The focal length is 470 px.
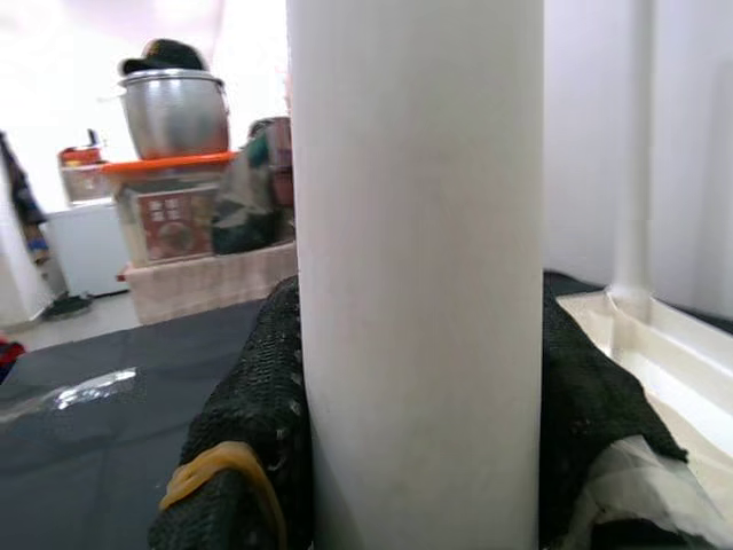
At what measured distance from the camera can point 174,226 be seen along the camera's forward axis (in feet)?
3.779

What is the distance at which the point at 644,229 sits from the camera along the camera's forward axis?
1.676ft

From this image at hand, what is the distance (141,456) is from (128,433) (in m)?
0.044

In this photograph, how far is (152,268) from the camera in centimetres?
113.6

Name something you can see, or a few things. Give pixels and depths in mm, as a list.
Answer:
- leg (419, 228): 54 mm

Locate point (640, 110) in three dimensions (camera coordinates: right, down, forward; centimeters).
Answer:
(27.9, -15.9, 47.1)

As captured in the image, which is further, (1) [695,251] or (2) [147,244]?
(2) [147,244]

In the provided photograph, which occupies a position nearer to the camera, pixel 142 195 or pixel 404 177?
pixel 404 177

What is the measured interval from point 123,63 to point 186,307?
63.1 centimetres

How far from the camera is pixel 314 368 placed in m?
0.060

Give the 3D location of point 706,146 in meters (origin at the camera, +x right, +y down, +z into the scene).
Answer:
(0.391, -0.140, 0.534)

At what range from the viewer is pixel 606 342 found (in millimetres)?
483

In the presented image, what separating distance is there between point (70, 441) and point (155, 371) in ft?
0.424

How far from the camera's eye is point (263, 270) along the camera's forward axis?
3.967 ft

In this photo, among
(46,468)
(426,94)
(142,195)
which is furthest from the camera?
(142,195)

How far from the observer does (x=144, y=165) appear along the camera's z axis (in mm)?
1118

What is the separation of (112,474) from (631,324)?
20.27 inches

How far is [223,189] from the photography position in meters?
1.157
